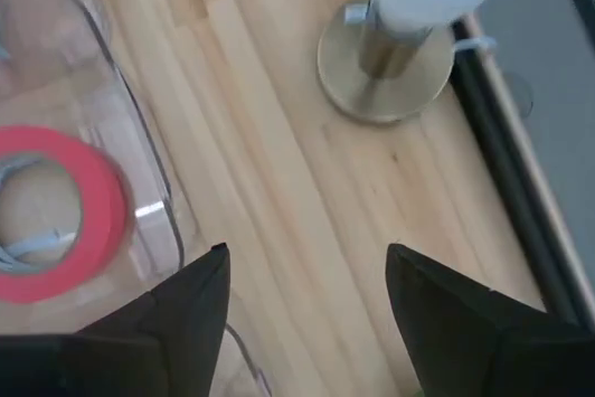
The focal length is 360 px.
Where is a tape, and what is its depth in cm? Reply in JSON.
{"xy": [6, 150], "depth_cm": 24.4}
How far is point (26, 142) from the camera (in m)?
0.244
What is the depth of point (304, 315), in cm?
27.7
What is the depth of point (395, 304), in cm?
9.9
